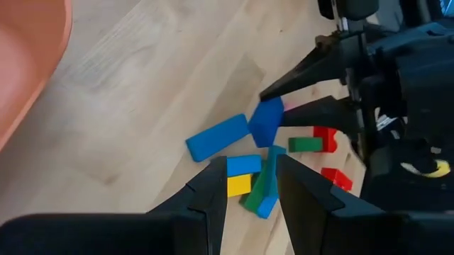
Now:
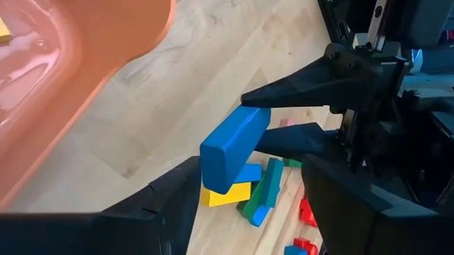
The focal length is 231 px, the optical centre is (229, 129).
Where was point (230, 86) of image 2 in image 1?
[213, 77]
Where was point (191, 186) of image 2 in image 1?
on the gripper
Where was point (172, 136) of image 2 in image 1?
[154, 137]
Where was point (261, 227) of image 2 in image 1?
[270, 218]
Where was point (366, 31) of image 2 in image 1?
moved
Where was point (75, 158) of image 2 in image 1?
[52, 172]
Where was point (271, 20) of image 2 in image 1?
[254, 0]
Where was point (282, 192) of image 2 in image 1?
hidden
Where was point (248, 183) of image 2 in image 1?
[247, 176]
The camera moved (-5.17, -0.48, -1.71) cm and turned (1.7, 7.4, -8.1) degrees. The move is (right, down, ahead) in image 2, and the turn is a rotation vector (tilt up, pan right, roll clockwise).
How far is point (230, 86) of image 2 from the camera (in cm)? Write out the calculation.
In image 1: (213, 77)
Lens distortion: small
Corrected for the turn = (213, 77) rotated by (-1.7, -7.4, 8.1) degrees = (190, 80)
Disparity in x = 190 - 230 = -40 px
Pixels from centre = 190 - 229 = -39 px
Depth = (focal length * move right - pixels from centre * move ahead) / disparity = (231 * (-5.17) - (-39) * (-1.71)) / (-40) = (-1194.27 - 66.69) / (-40) = -1260.96 / (-40) = 31.5 cm
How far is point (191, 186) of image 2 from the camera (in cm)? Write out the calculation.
In image 1: it moves with the camera, so can't triangulate
Estimated depth ~ 8.5 cm
